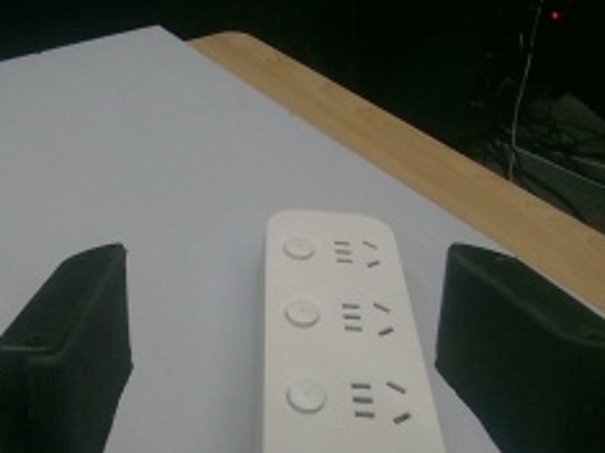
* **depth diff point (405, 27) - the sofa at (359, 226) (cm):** can't see any sofa
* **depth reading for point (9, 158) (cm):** 35.5
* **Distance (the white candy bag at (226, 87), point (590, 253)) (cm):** can't see any white candy bag
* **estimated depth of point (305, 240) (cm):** 28.3
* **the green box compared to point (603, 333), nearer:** not in view
